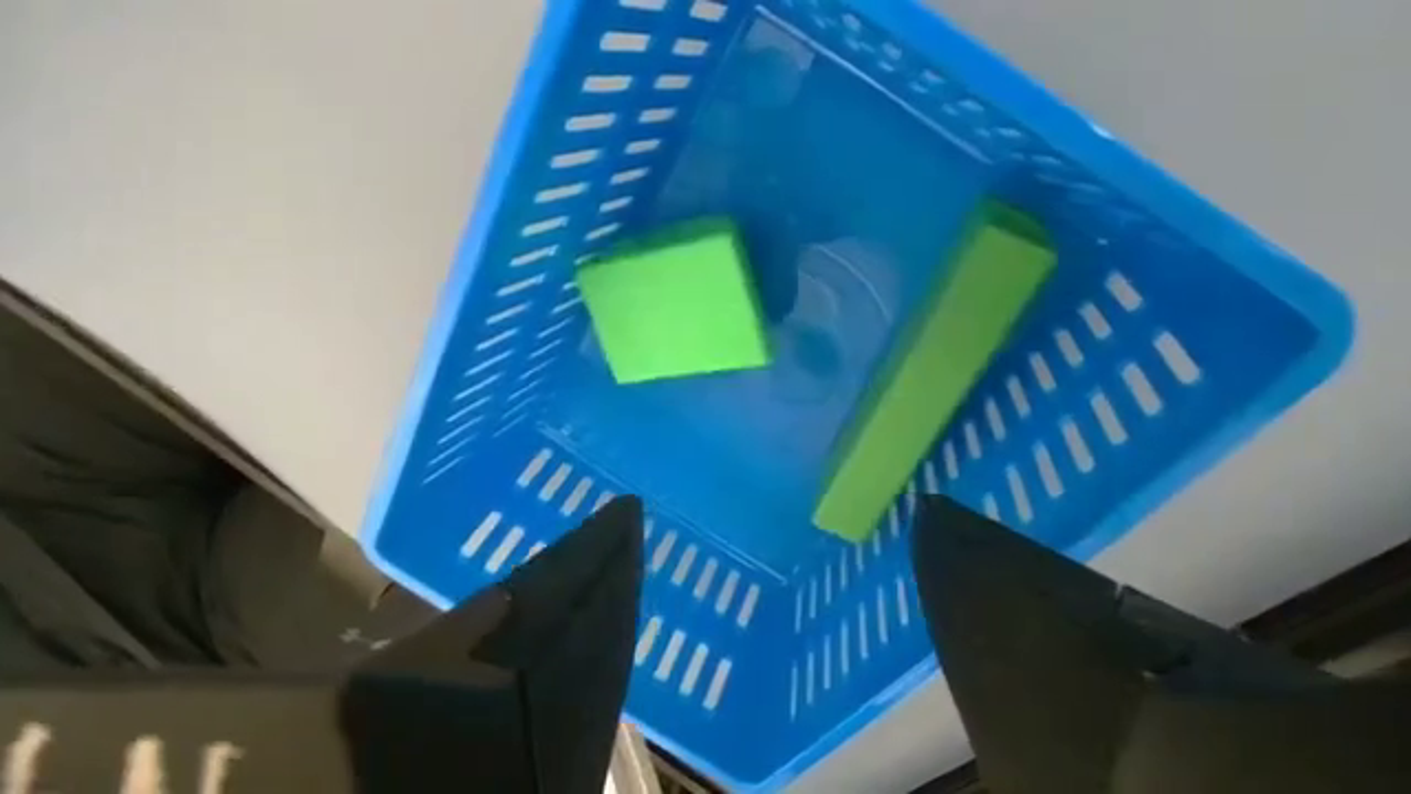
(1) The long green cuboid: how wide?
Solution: 0.6 in.
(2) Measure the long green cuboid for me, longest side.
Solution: 3.1 in.
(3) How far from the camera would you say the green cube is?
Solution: 5.7 in.
